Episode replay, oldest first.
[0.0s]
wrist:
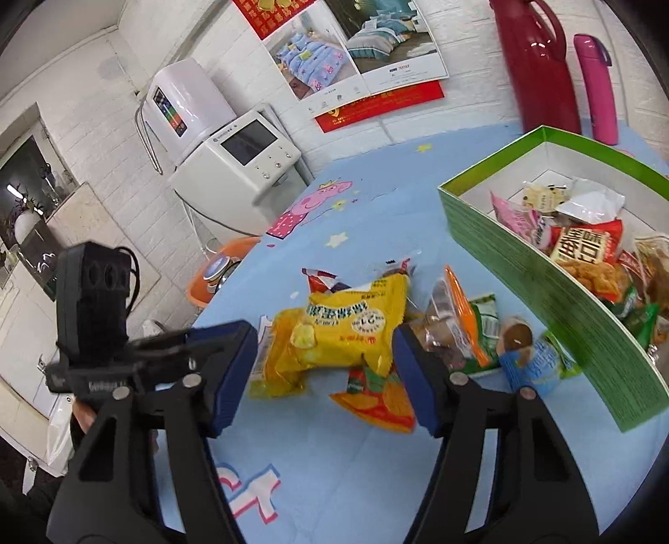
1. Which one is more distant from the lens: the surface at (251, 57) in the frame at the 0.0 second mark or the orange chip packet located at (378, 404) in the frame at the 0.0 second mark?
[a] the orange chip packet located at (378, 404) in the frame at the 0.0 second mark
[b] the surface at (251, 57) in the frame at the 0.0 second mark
[b]
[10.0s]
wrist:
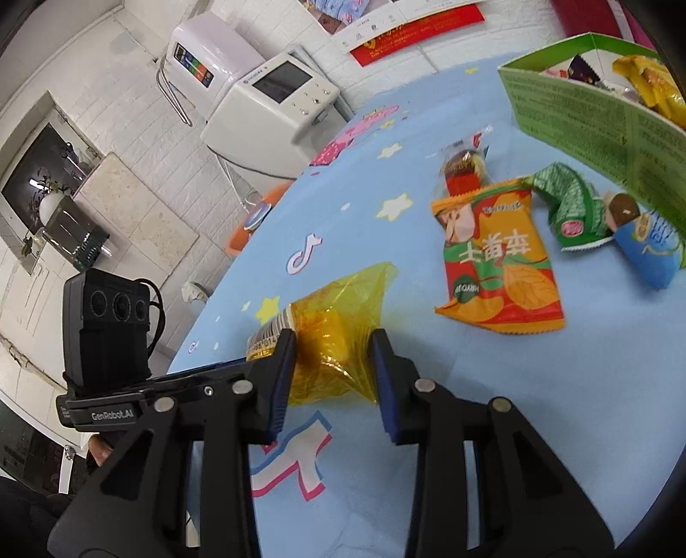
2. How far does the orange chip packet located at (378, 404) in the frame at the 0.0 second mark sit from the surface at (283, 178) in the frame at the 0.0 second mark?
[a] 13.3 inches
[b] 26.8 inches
[b]
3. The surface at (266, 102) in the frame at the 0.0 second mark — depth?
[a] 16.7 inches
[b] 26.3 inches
[b]
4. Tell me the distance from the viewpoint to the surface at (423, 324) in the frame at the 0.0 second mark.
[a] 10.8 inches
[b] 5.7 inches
[b]
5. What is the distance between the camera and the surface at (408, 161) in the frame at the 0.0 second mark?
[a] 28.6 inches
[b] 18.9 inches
[b]
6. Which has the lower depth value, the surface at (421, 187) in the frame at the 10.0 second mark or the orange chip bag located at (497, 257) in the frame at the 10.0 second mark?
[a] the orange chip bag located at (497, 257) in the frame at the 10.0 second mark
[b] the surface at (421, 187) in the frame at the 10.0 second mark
[a]
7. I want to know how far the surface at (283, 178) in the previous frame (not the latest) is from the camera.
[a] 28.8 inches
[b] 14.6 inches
[a]
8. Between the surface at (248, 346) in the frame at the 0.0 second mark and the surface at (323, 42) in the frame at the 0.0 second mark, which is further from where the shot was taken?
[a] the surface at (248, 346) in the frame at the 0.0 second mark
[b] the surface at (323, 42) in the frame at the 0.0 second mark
[b]
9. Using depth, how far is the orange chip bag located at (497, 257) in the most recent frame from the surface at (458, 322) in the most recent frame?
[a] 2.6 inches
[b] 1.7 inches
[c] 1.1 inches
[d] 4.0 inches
[b]
